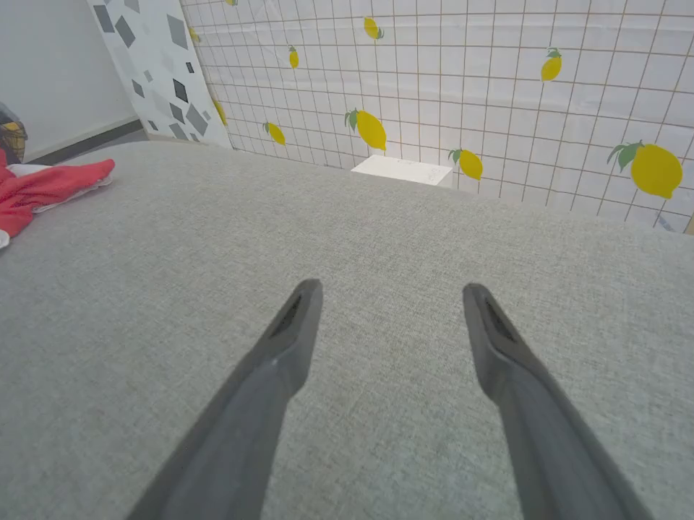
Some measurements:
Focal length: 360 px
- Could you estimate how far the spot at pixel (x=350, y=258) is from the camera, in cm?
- It's 21.3 cm away.
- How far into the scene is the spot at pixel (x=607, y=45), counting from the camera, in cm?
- Roughly 51.3 cm.
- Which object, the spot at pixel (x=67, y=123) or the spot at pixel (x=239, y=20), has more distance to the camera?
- Probably the spot at pixel (x=67, y=123).
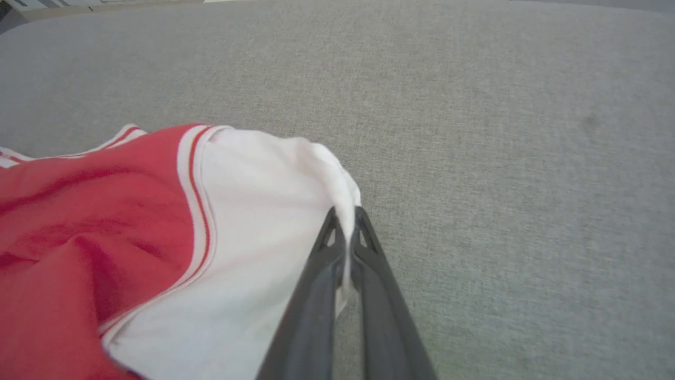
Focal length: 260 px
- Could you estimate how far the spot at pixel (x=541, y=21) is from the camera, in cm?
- It's 20.3 cm away.
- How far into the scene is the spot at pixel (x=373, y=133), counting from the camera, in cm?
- Roughly 17.1 cm.
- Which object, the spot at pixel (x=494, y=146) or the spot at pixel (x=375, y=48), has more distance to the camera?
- Probably the spot at pixel (x=375, y=48).
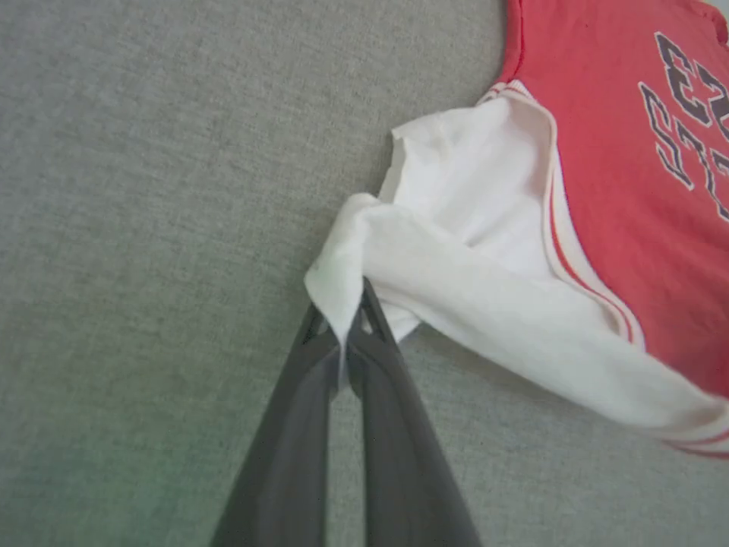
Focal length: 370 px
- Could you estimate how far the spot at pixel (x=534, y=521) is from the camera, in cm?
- It's 14.2 cm away.
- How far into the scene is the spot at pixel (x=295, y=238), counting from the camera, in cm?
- Roughly 12.1 cm.
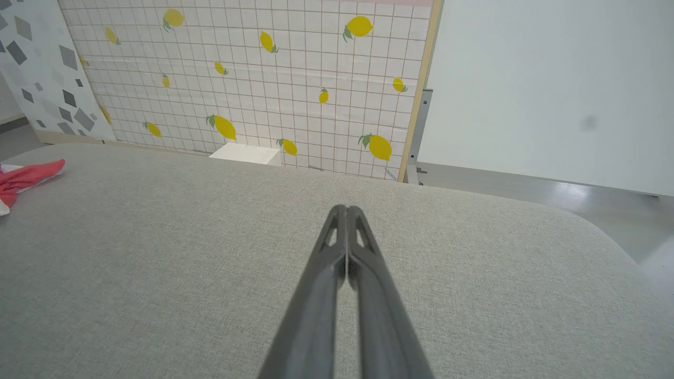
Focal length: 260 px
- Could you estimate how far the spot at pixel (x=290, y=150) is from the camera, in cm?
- It's 99.8 cm away.
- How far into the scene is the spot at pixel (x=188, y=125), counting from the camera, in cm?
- Roughly 102.5 cm.
